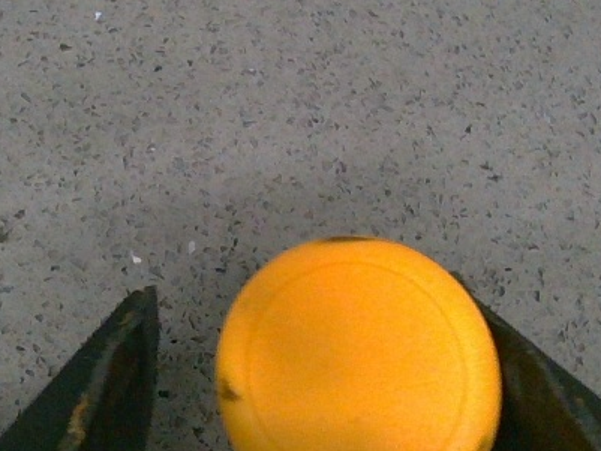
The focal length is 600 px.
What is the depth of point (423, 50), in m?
0.207
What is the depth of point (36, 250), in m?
0.161
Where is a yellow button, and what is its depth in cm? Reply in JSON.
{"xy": [358, 369], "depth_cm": 7.6}
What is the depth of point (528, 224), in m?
0.179
